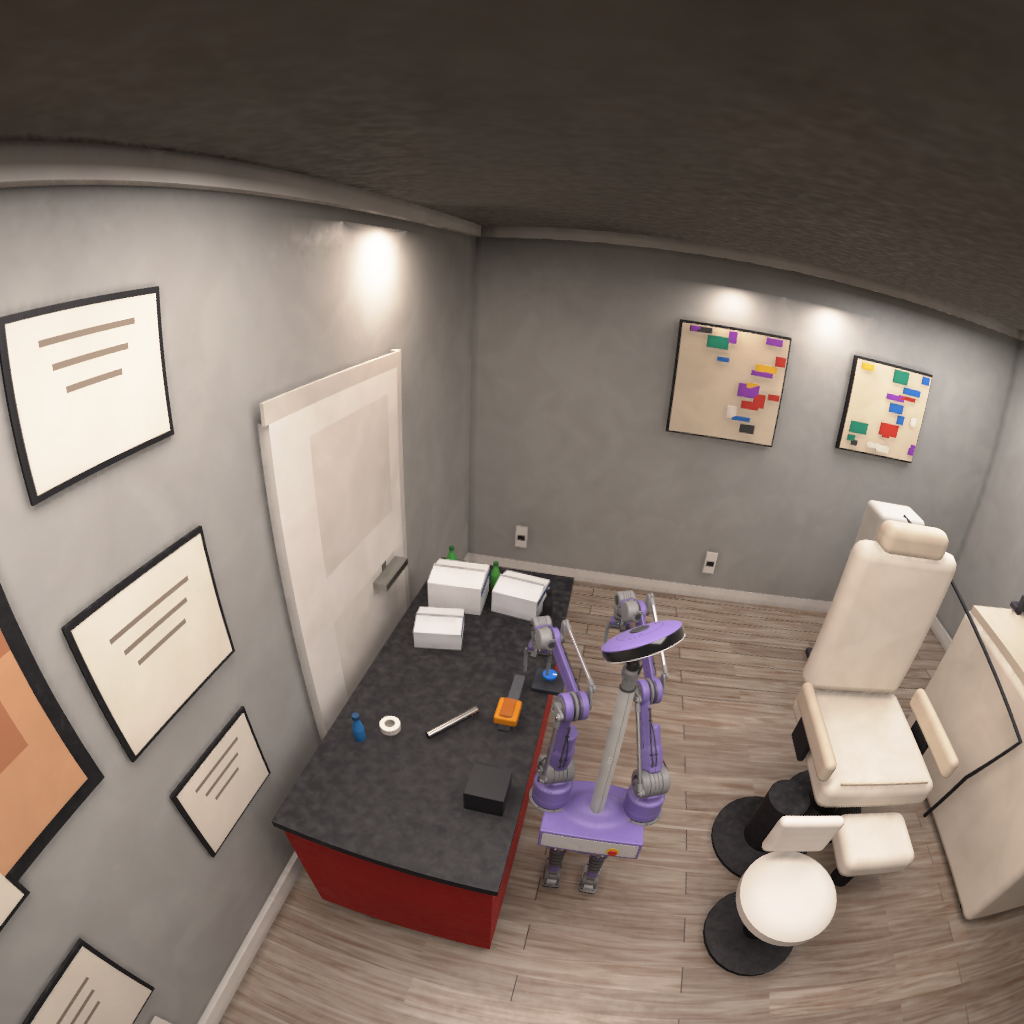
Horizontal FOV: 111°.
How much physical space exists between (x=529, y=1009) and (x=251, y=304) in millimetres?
2989

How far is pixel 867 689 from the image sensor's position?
2485mm

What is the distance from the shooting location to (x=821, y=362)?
3.527 metres

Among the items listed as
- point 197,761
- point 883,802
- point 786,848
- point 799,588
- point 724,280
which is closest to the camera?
point 197,761

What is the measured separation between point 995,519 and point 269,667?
5439 mm

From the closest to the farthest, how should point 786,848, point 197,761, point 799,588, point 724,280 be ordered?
point 197,761
point 786,848
point 724,280
point 799,588

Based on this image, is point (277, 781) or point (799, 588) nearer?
point (277, 781)

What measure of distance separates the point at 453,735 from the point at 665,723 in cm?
175.7

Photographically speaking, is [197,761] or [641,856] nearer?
[197,761]

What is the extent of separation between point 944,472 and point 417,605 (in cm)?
449.2

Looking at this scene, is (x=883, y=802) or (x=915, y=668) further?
(x=915, y=668)

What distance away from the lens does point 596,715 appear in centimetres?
329.2

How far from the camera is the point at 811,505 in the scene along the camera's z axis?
4012 millimetres

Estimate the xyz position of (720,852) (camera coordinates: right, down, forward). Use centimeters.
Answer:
(112.1, 183.1, 228.0)

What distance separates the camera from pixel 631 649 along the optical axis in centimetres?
134.6

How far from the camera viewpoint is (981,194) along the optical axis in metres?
0.692

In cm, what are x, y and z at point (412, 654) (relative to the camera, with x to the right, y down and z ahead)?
(-49.8, 71.3, 255.1)

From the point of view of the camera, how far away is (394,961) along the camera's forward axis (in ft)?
5.711

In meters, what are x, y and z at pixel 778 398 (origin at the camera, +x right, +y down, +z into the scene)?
(2.054, -0.875, 3.659)

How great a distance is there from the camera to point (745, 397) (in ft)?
12.236

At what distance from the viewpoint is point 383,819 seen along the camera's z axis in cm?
168.1

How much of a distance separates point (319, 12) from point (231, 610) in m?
1.732

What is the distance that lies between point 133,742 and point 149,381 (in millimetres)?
1017
